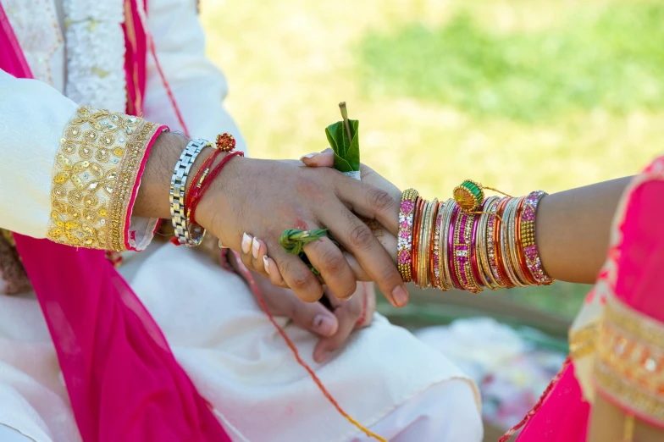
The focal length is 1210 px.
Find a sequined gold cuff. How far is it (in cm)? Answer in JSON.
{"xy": [98, 178], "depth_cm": 90.3}
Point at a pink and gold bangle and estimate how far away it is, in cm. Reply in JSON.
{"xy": [406, 233], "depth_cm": 90.4}
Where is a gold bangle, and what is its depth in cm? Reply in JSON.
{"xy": [484, 245], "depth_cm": 86.9}
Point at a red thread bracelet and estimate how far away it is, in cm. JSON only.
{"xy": [207, 175], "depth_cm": 91.9}
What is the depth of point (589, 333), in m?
0.720
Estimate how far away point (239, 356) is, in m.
1.039
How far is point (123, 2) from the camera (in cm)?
107.7
